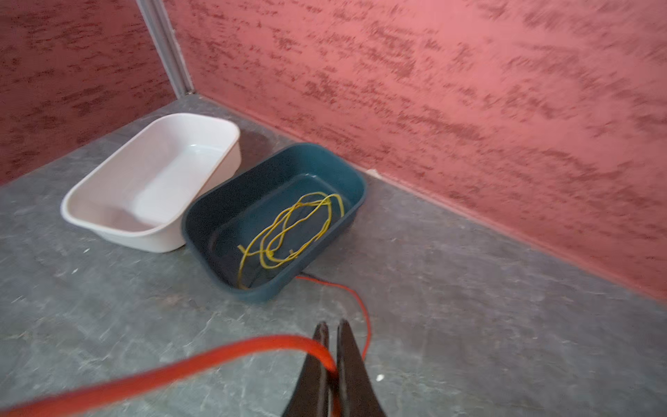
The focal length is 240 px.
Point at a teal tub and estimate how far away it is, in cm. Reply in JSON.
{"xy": [213, 223], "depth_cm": 34.9}
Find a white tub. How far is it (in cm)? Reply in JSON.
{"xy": [155, 188], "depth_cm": 41.2}
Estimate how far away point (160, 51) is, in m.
0.57
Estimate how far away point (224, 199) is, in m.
0.35
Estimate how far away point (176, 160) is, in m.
0.46
